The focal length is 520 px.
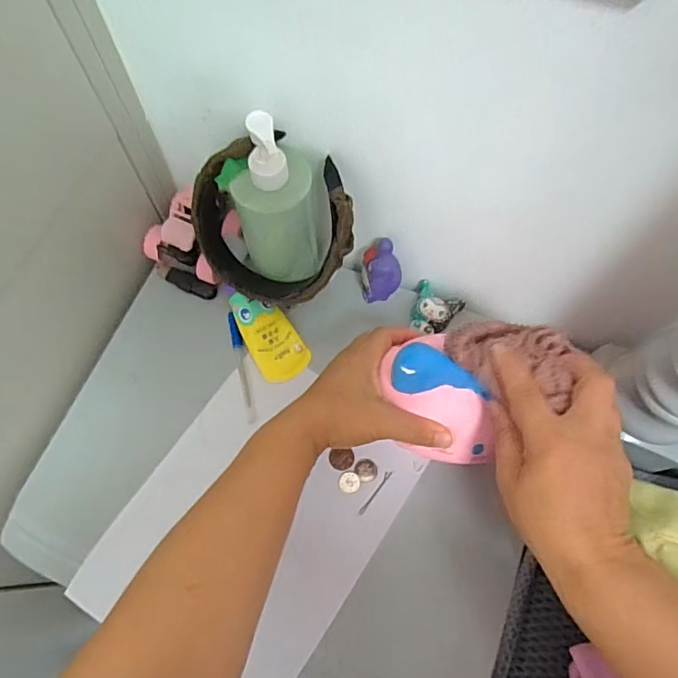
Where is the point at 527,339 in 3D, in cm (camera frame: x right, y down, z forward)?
(13.1, 0.0, 36.1)

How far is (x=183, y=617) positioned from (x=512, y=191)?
1.381 feet

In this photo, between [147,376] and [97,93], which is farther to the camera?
[147,376]

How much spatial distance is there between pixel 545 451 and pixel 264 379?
286 millimetres

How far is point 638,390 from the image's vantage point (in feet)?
1.287

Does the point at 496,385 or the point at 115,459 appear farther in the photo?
the point at 115,459

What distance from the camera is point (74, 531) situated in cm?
48.9

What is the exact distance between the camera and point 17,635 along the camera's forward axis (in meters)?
0.579

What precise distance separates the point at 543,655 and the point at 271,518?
27.0 cm

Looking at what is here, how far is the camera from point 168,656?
0.819 ft

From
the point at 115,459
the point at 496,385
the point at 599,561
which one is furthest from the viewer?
the point at 115,459

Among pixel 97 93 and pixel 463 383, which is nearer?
pixel 463 383

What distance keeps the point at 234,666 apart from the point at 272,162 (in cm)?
34.1

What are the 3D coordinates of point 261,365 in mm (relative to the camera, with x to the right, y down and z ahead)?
(-78, 26, 514)

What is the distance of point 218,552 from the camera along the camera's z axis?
0.958 feet

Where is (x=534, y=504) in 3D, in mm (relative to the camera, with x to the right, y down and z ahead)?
(119, 100, 311)

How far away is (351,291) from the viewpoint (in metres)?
0.553

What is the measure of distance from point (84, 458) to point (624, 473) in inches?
18.35

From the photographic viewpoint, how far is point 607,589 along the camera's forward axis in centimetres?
28.7

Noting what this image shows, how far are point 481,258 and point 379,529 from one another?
277 mm

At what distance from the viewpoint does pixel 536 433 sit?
0.316 meters

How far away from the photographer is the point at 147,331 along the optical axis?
531 millimetres

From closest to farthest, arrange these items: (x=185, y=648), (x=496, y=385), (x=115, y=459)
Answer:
(x=185, y=648)
(x=496, y=385)
(x=115, y=459)
